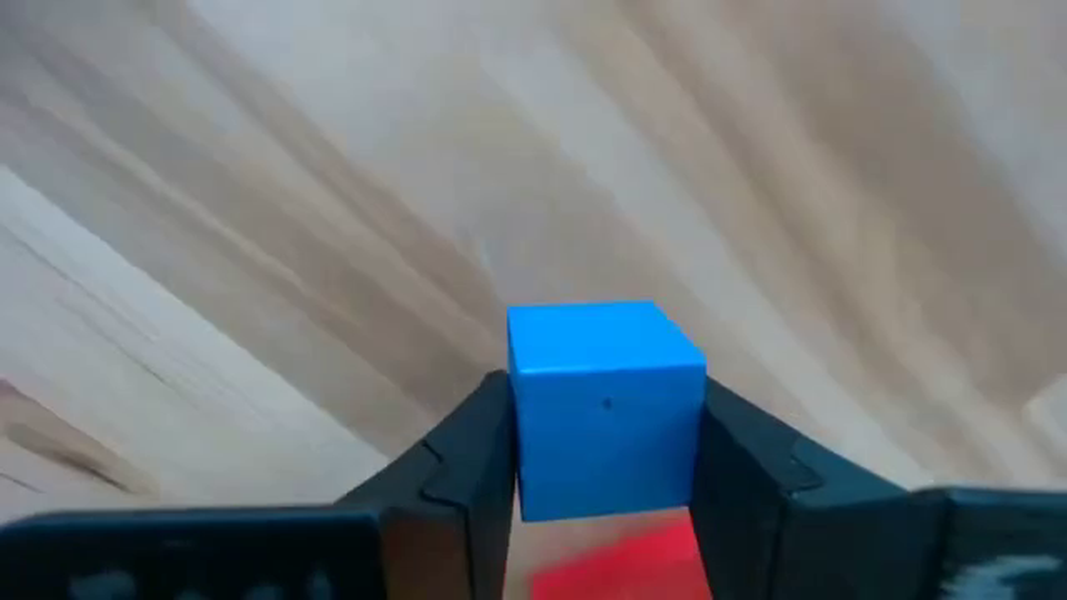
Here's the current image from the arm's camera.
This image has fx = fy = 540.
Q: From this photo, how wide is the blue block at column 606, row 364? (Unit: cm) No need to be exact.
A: 3 cm.
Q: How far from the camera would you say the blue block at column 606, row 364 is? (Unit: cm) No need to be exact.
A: 8 cm.
